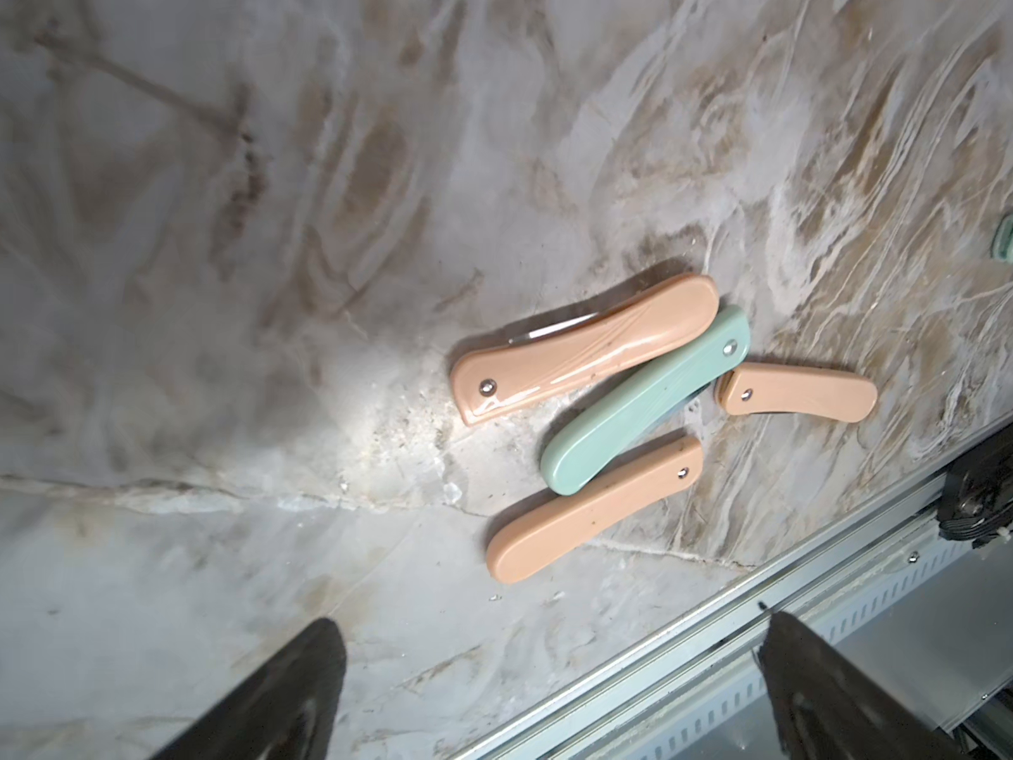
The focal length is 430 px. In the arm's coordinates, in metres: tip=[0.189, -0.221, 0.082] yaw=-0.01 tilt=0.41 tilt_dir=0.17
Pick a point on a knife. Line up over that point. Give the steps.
Knife: pixel (562, 357)
Spot straight below the gripper: (476, 470)
Offset right in the picture ≈ 0.029 m
Offset up in the picture ≈ 0.039 m
Picture right, in the arm's axes = (cos(yaw), sin(yaw)) = (cos(-0.01), sin(-0.01)) = (1.000, -0.010)
Picture up, in the arm's axes = (-sin(yaw), cos(yaw)) = (0.010, 1.000)
Move = offset right × picture right + offset up × picture up = 0.029 × (1.000, -0.010) + 0.039 × (0.010, 1.000) = (0.029, 0.039) m
New position = tip + move = (0.189, -0.221) + (0.029, 0.039) = (0.218, -0.182) m
Distance to move = √(0.029² + 0.039²) = 0.049 m
Lined up to begin with (within 0.02 m)? 0.049 ≥ 0.02, so no
